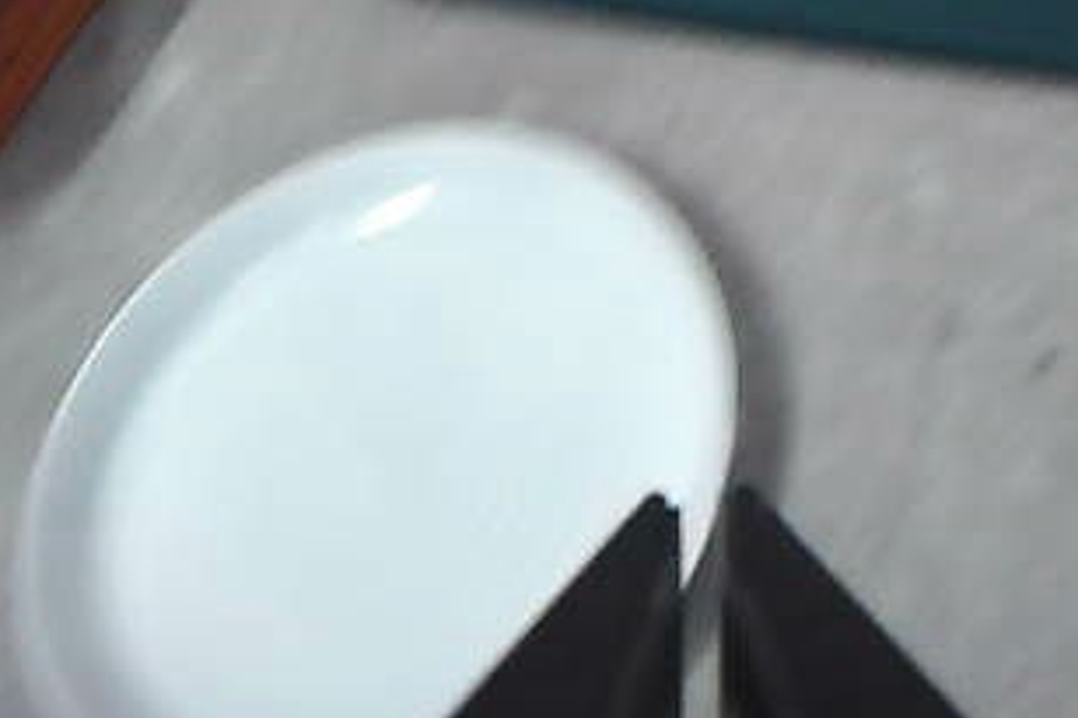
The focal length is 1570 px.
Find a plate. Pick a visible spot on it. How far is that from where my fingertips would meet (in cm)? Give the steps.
Where the fingertips would meet: at (705, 542), depth ≈ 12.3 cm
Plate: at (390, 397), depth ≈ 40.7 cm
Forward = object depth - fingertip depth = 40.7 - 12.3 = 28.4 cm
Right of the fingertips ≈ -7.9 cm
Down from the fingertips ≈ 3.1 cm
Total distance = √(forward² + right² + down²) = √(28.4² + (-7.9)² + 3.1²) = 29.6 cm
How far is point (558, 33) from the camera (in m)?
0.462
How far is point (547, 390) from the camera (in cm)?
39.3
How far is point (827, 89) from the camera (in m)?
0.421
